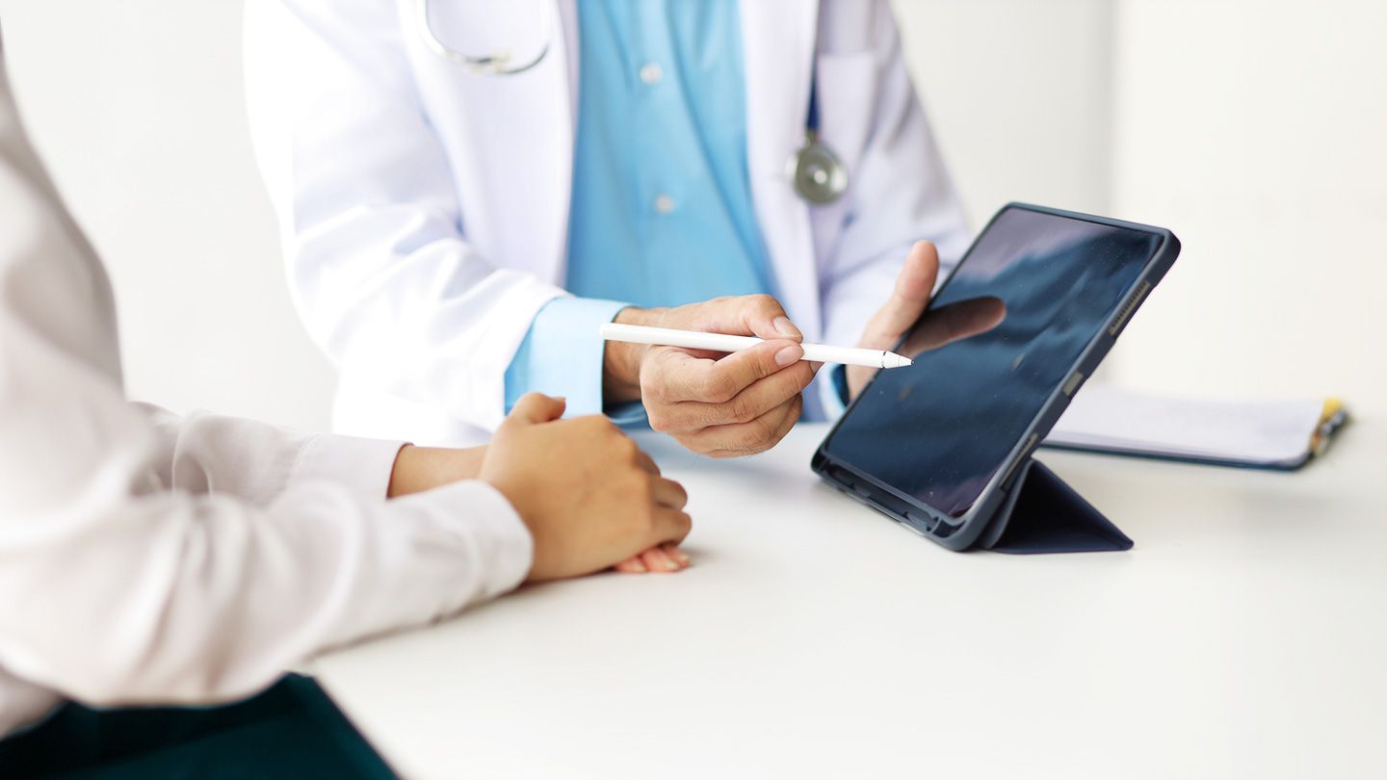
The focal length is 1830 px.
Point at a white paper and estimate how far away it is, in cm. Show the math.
Position in the image: (1190, 428)
Endpoints: (1059, 419), (1312, 433)
Span in the image = √((1312 − 1059)² + (433 − 419)²) = 253 px
True span ≈ 16.0 cm
Depth = focal length × true span ÷ span in the image = 1830 × 16.0 ÷ 253 = 115.7 cm
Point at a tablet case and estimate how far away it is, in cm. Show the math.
Position in the image: (1049, 518)
Endpoints: (998, 509), (1131, 540)
Span in the image = √((1131 − 998)² + (540 − 509)²) = 137 px
True span ≈ 6.8 cm
Depth = focal length × true span ÷ span in the image = 1830 × 6.8 ÷ 137 = 90.8 cm
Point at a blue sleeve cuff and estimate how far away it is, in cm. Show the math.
Position in the image: (563, 354)
Endpoints: (508, 412), (594, 299)
Span in the image = √((594 − 508)² + (412 − 299)²) = 142 px
True span ≈ 8.6 cm
Depth = focal length × true span ÷ span in the image = 1830 × 8.6 ÷ 142 = 110.8 cm
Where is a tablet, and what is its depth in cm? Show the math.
Position in the image: (993, 372)
Endpoints: (874, 506), (1118, 222)
Span in the image = √((1118 − 874)² + (506 − 222)²) = 374 px
True span ≈ 19.0 cm
Depth = focal length × true span ÷ span in the image = 1830 × 19.0 ÷ 374 = 93.0 cm
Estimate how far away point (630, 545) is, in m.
0.853
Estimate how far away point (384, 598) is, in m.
0.768
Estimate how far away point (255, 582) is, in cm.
74.8
